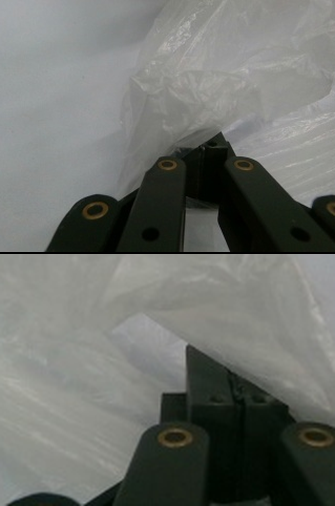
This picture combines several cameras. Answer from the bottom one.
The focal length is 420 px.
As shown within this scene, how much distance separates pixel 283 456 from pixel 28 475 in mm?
65

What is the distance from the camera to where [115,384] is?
11.9cm

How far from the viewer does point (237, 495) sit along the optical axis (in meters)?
0.080

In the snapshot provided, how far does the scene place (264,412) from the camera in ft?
0.253

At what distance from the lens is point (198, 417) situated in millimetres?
78

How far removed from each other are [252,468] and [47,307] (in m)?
0.080

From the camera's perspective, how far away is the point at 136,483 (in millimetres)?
62

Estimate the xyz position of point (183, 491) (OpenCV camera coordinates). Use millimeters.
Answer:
(2, 16, 60)

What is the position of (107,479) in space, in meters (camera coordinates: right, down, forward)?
(-0.014, 0.024, 0.106)

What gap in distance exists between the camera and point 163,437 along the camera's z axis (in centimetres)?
7.2

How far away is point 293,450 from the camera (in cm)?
6.7

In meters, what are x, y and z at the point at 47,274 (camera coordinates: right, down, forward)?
(-0.036, -0.032, 0.129)

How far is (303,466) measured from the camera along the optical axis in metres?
0.063

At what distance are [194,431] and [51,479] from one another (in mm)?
48

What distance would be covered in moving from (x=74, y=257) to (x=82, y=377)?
38 millimetres

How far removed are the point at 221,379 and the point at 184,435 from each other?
1.9 cm

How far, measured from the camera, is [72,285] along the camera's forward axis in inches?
5.04
